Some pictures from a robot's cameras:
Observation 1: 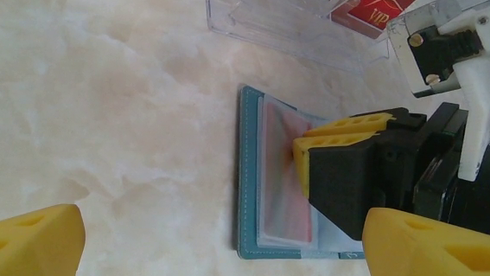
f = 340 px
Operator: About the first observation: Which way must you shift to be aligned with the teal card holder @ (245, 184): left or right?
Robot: Right
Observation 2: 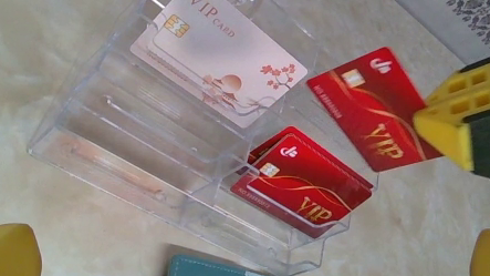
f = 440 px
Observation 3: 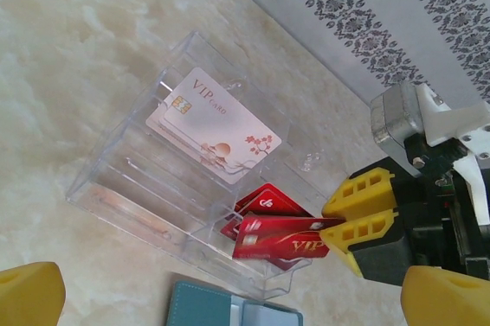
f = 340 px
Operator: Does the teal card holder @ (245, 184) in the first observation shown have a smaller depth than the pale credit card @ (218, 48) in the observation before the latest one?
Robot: Yes
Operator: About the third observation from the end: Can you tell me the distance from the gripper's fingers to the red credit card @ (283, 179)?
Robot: Approx. 0.135 m
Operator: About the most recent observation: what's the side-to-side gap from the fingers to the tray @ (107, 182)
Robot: 0.091 m left
